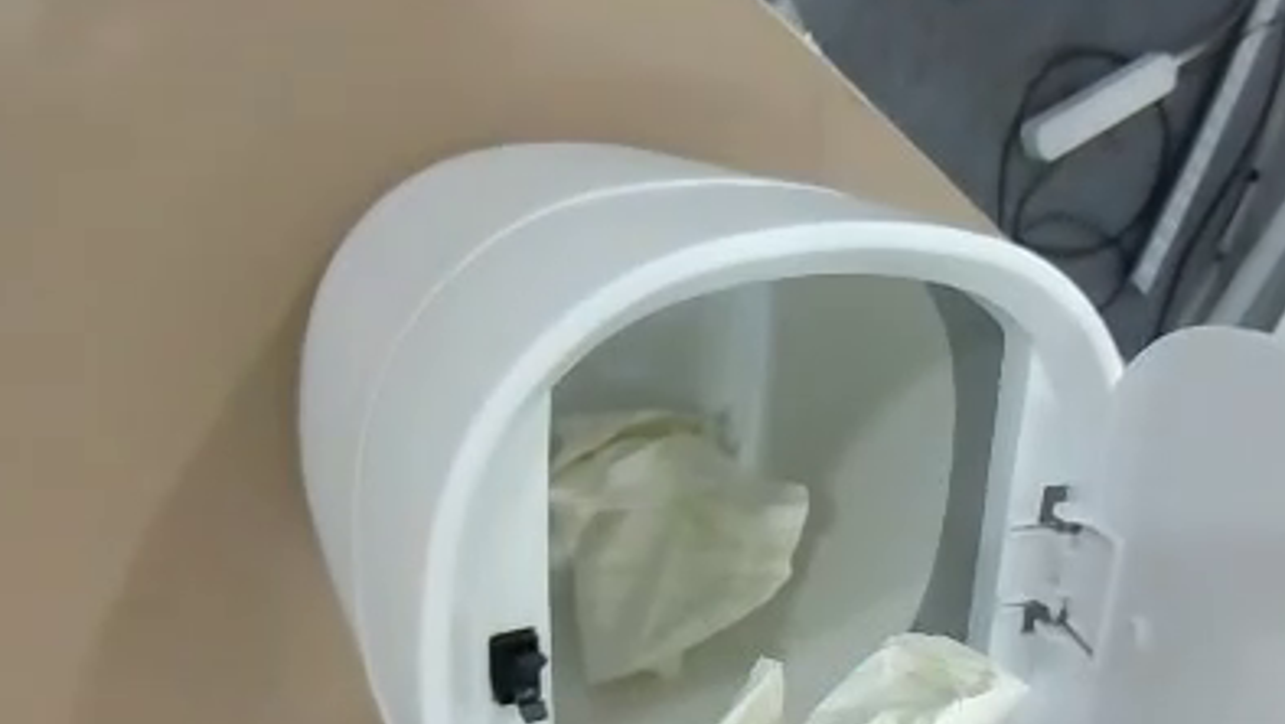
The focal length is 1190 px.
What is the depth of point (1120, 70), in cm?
144.3
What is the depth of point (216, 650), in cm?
27.2
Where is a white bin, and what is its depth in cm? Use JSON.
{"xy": [1240, 572], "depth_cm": 17.2}
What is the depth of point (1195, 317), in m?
1.699
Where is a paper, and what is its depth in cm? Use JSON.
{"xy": [673, 539], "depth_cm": 29.5}
